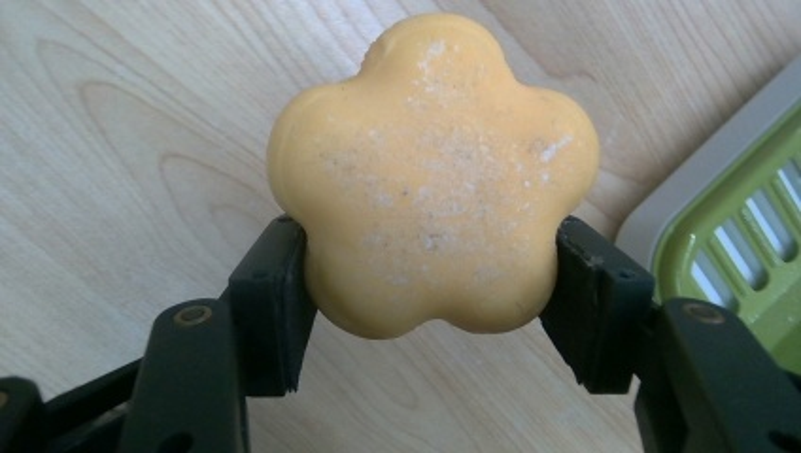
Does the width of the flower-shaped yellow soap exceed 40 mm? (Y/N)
Y
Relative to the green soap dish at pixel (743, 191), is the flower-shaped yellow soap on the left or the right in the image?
Left
